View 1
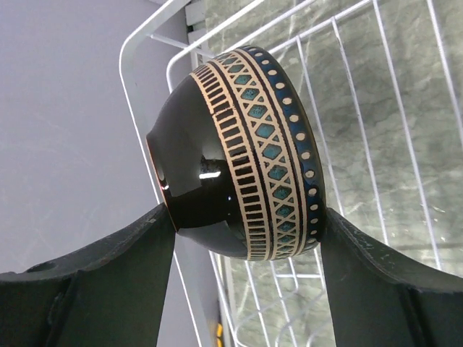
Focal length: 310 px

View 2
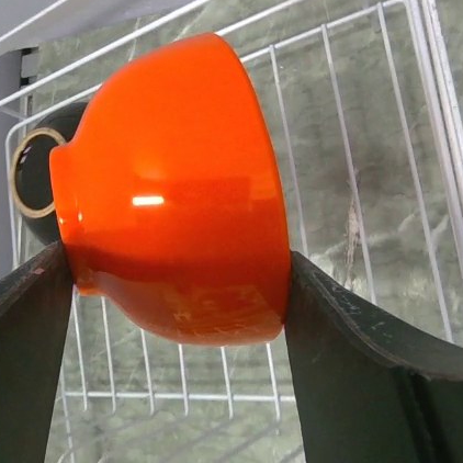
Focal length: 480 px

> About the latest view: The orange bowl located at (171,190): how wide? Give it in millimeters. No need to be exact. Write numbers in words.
Sixty-three millimetres
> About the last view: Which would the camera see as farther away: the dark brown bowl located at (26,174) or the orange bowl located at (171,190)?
The dark brown bowl
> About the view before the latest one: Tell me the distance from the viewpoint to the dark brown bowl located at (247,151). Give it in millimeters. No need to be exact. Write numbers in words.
One hundred thirteen millimetres
